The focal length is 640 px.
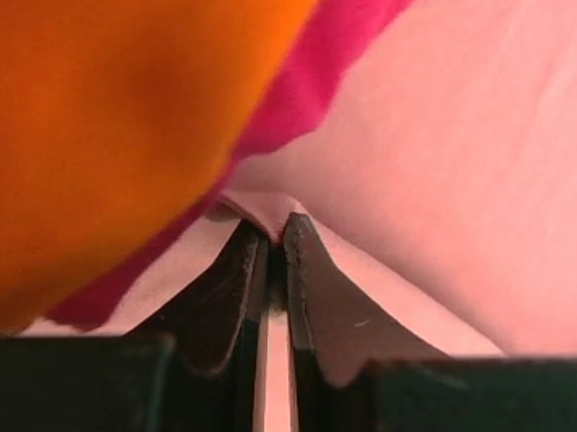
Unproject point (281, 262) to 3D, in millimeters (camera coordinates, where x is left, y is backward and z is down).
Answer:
(1, -112, 8)

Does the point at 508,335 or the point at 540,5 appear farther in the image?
the point at 508,335

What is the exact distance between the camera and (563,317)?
0.444 metres

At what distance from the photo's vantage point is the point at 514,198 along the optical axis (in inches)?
14.04

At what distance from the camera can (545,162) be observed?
367mm

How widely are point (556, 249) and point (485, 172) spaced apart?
0.114 metres

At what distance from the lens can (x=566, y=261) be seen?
423 millimetres

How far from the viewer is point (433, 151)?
0.972 ft

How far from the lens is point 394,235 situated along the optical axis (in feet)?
0.976

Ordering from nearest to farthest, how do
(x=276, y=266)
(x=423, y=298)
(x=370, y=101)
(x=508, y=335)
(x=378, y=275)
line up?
(x=276, y=266)
(x=370, y=101)
(x=378, y=275)
(x=423, y=298)
(x=508, y=335)

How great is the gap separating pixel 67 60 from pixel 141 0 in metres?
0.011

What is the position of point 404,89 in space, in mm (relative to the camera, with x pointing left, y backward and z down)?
(-50, -270, -55)

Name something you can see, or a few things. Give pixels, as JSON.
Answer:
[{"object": "orange cloth", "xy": [7, 4]}]

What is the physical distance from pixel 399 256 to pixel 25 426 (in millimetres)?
280

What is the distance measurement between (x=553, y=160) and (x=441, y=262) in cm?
10.4

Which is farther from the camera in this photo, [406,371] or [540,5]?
[540,5]

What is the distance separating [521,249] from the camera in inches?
14.95

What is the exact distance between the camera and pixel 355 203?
0.273 metres
